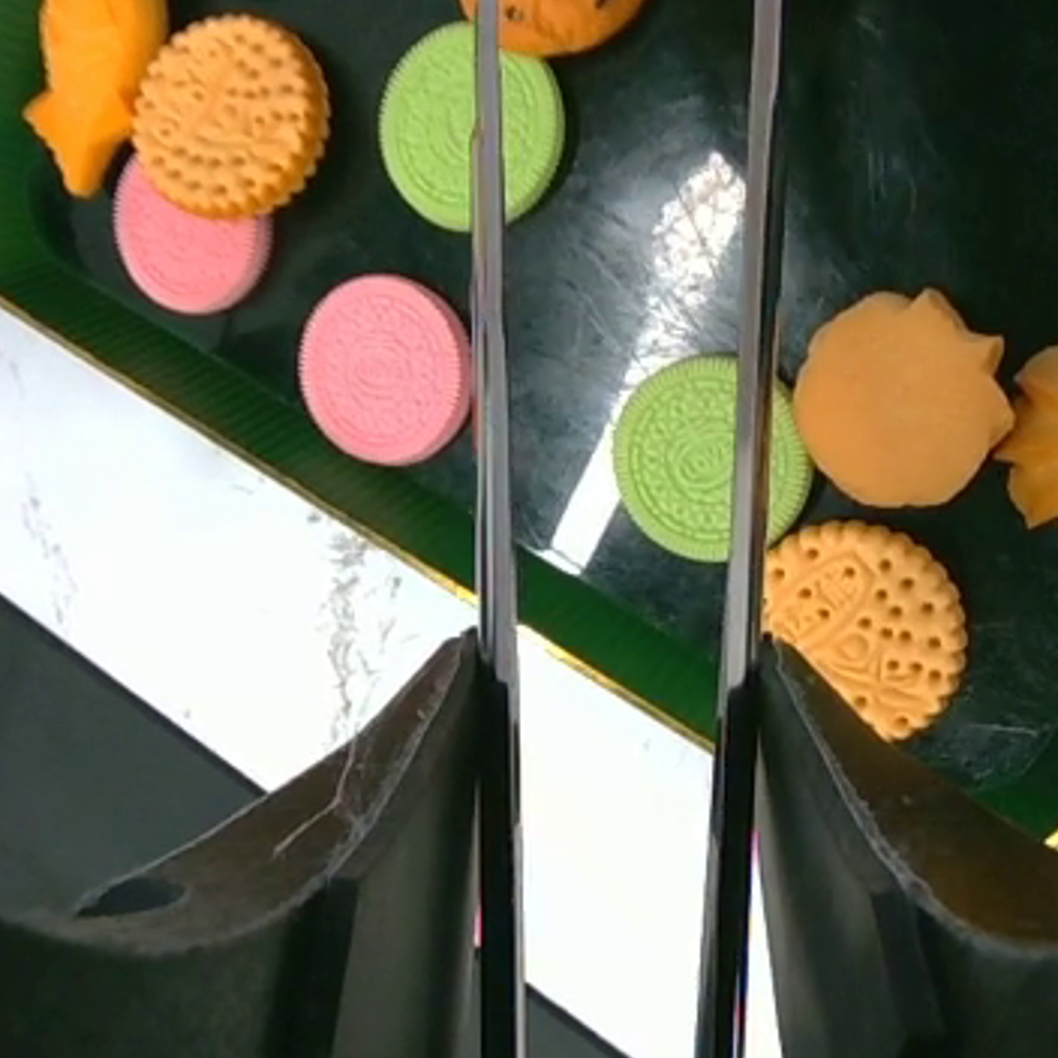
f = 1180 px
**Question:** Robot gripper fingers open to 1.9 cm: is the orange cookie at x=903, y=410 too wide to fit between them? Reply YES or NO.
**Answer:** YES.

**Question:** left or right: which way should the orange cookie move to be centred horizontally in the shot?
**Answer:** left

